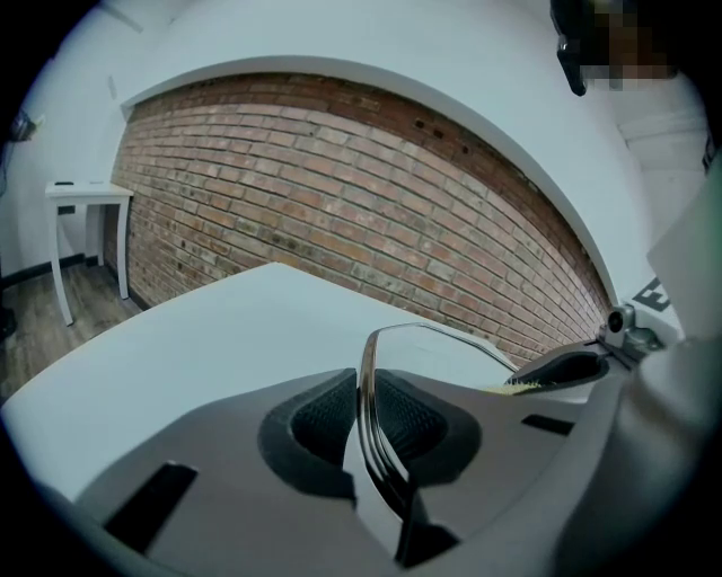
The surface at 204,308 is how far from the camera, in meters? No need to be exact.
The camera sees the surface at 204,308 at a depth of 0.18 meters.
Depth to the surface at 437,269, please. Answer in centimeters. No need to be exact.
The surface at 437,269 appears at a camera distance of 59 centimeters.
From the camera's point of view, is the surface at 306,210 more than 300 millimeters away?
Yes
